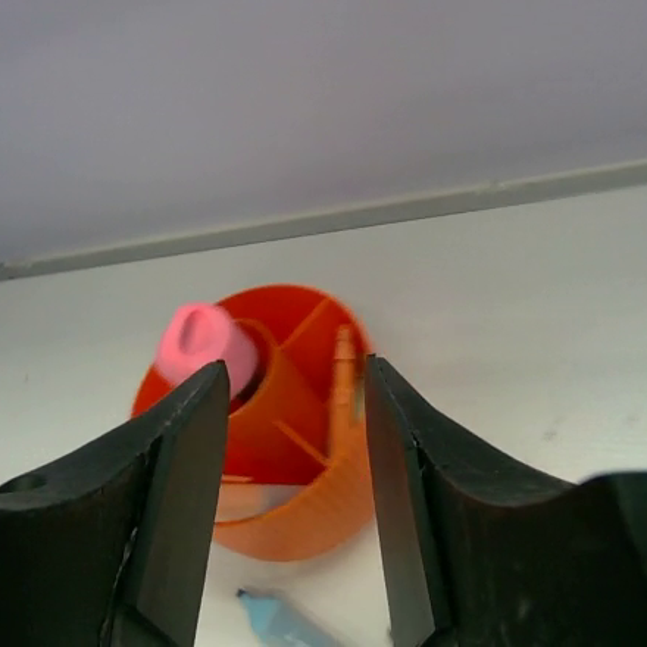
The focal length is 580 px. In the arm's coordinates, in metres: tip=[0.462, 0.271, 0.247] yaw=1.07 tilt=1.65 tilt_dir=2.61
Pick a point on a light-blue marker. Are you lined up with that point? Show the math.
Light-blue marker: pixel (278, 624)
Where the gripper would land, going straight down: (471, 616)
Error right in the picture: about -0.103 m
Error up in the picture: about 0.005 m
Picture right, in the arm's axes = (cos(yaw), sin(yaw)) = (cos(1.07), sin(1.07)) = (0.480, 0.877)
Picture up, in the arm's axes = (-sin(yaw), cos(yaw)) = (-0.877, 0.480)
Move = error right * picture right + error up * picture up = -0.103 * (0.480, 0.877) + 0.005 * (-0.877, 0.480) = (-0.054, -0.088) m
New position = tip + move = (0.462, 0.271) + (-0.054, -0.088) = (0.408, 0.183) m
Length of the move = sqrt((-0.054)^2 + (-0.088)^2) = 0.103 m
Lined up (within 0.02 m)? 0.103 >= 0.02, so no
